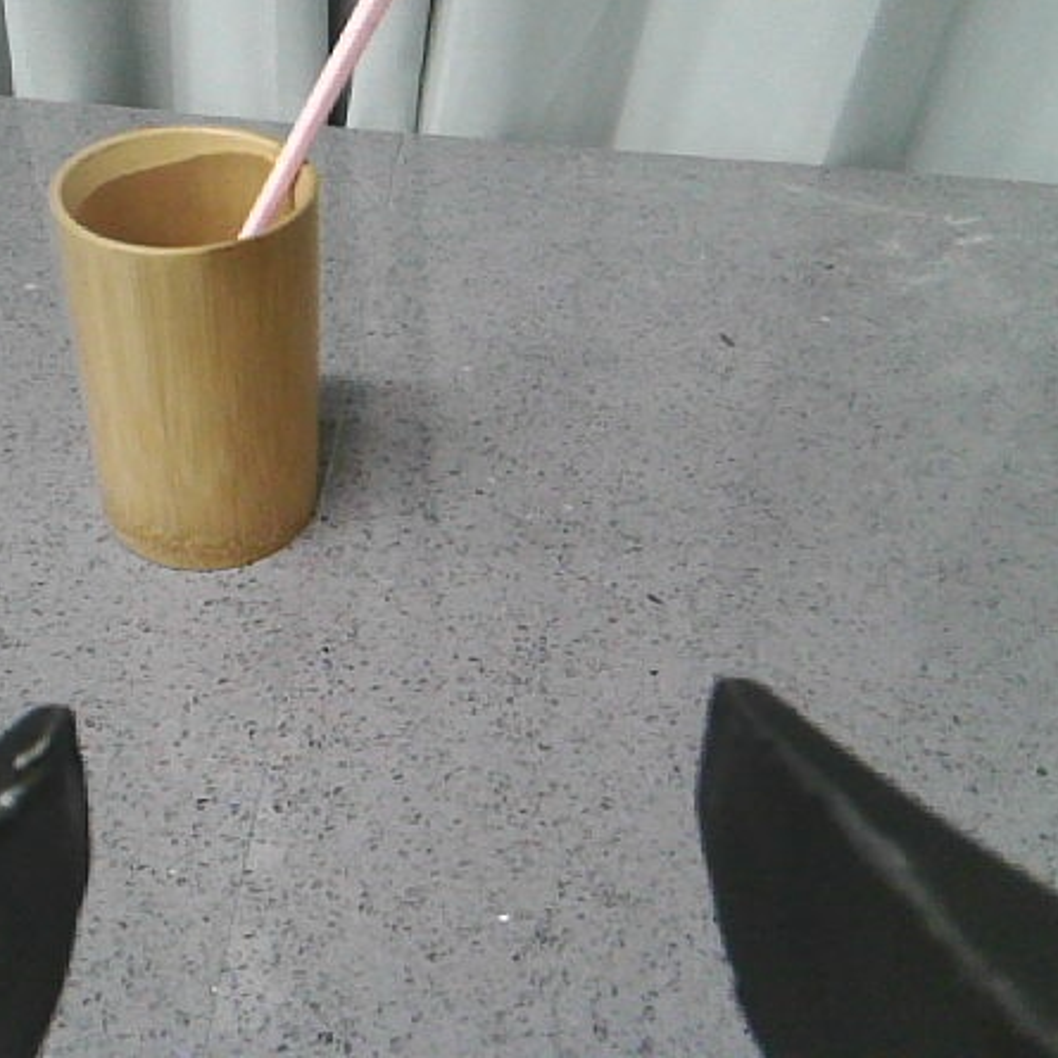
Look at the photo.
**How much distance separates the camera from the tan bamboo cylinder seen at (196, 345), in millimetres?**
343 mm.

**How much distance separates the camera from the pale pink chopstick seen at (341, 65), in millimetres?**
354 mm.

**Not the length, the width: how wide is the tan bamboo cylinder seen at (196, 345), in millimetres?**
74 mm.

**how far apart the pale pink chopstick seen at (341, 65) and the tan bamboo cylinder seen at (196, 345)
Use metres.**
0.096 m.

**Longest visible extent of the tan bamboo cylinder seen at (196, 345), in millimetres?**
146 mm.

